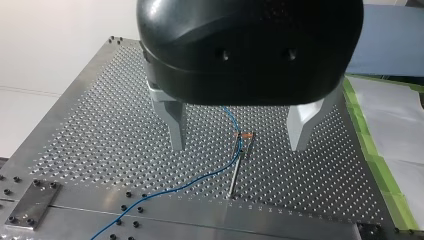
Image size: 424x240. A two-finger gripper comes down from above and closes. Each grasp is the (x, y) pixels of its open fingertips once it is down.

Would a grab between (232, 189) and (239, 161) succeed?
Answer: Yes

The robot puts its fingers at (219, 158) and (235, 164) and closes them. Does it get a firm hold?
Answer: No

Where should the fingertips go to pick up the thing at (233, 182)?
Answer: [[228, 172], [242, 177]]

